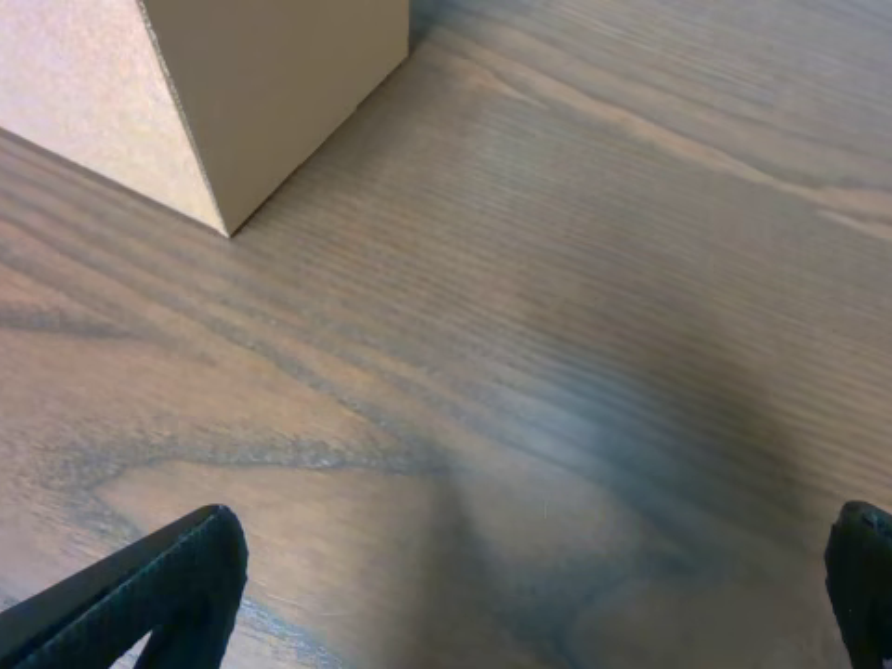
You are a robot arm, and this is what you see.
the cardboard box @ x=186, y=93 forward distance from tips along the tool axis - 11.5 cm
the cardboard box @ x=186, y=93 left/right from fingers - 10.1 cm left
required vertical fingertip shift to the cardboard box @ x=186, y=93, wrist frame - 6.2 cm up
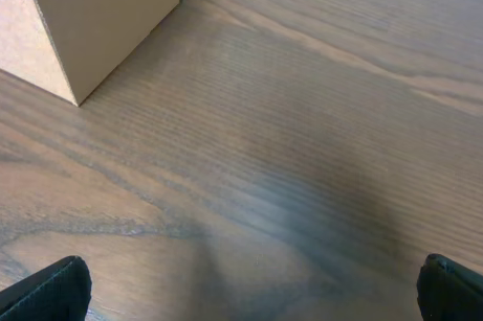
the cardboard box @ x=51, y=24 forward distance from tips along the tool axis - 11.3 cm
the cardboard box @ x=51, y=24 left/right from fingers - 10.2 cm left
required vertical fingertip shift to the cardboard box @ x=51, y=24, wrist frame - 6.2 cm up
